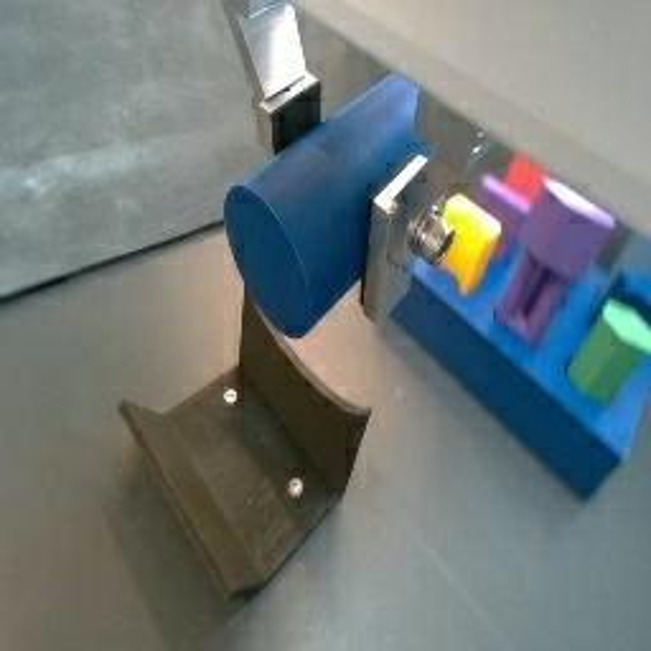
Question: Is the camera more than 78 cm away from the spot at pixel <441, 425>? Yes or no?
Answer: no

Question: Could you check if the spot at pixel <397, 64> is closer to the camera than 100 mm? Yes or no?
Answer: yes

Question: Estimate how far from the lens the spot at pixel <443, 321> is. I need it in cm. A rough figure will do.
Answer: 38 cm

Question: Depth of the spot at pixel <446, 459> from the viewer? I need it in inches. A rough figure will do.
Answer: 13 in

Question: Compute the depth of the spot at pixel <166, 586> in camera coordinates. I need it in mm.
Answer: 234 mm

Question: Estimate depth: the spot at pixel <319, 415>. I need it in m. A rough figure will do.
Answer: 0.27 m

